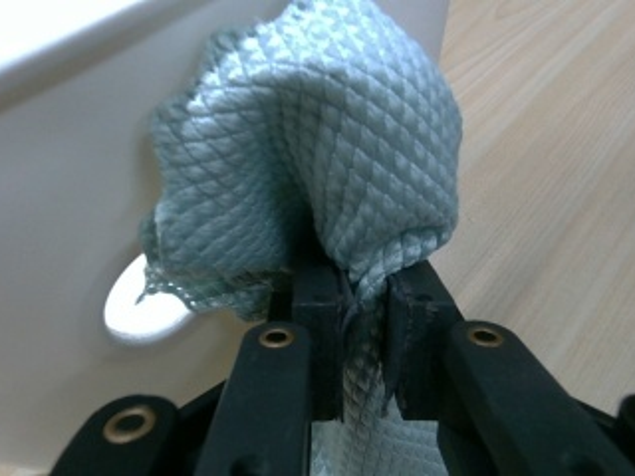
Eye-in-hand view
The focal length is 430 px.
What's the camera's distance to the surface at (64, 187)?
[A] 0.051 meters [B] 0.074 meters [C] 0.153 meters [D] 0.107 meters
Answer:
B
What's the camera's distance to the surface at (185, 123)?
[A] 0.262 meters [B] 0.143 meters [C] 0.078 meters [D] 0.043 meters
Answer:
C
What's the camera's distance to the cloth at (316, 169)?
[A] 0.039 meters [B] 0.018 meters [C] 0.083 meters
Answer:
C
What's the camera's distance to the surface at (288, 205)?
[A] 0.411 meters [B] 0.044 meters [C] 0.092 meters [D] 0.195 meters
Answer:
C
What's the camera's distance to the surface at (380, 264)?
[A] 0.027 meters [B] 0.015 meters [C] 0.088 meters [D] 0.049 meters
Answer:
C
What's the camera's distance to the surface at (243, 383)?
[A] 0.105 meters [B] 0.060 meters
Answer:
B
